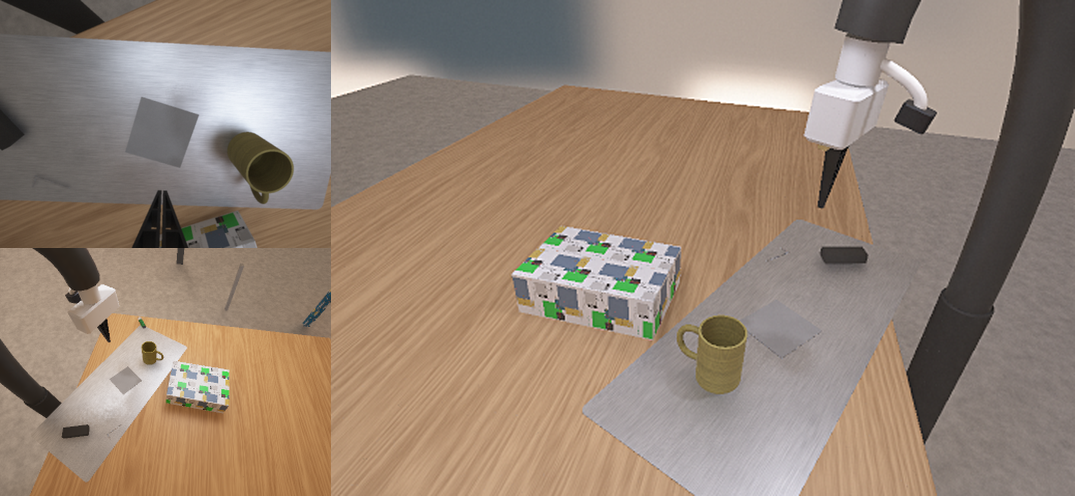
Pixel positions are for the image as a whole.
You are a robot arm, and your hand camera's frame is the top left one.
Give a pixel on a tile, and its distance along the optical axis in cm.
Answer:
(161,132), 37.5 cm

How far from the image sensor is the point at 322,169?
40.0cm

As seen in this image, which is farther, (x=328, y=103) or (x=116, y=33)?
(x=328, y=103)

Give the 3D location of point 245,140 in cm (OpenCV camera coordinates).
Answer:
(12.7, 2.6, 34.6)

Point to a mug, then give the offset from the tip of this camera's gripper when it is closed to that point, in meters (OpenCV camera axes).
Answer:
(264,167), offset (0.167, 0.026, 0.222)

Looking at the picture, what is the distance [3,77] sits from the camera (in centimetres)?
35.0

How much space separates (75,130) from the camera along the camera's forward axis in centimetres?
37.3

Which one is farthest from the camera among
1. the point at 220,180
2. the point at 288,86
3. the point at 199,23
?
the point at 220,180

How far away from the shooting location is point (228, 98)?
0.366m

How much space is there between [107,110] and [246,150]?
9.06 inches

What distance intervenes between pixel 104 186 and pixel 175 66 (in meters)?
0.247

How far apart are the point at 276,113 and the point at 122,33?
0.287 metres

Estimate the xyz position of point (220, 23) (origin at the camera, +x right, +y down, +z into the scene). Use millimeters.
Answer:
(85, -157, 340)

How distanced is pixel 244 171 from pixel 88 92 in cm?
27.0

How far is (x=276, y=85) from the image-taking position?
14.28 inches

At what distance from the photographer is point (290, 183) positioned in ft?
1.330

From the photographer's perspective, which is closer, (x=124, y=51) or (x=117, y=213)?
(x=124, y=51)

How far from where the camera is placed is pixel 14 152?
38.0cm

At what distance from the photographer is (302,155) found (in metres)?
0.393
